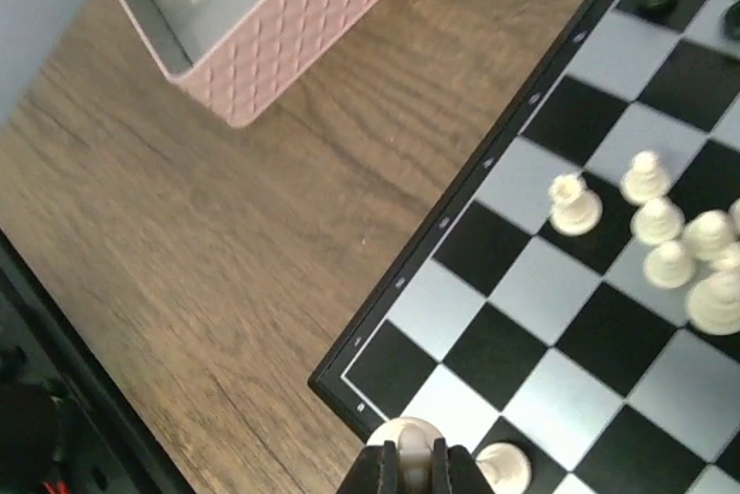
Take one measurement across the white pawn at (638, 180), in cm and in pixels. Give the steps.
Physical size ≈ 1.6 cm
Endpoints: (622, 190), (663, 168)
Size in pixels = √((663 - 622)² + (190 - 168)²) = 47 px
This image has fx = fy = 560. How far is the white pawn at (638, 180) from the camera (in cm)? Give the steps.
Distance = focal length · physical size / size in pixels = 560 · 1.6 / 47 = 19.1 cm
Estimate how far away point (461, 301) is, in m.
0.226
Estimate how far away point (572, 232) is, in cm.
21.1
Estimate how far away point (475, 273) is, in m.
0.226
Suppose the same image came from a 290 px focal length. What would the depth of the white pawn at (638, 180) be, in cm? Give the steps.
Distance = focal length · physical size / size in pixels = 290 · 1.6 / 47 = 9.9 cm
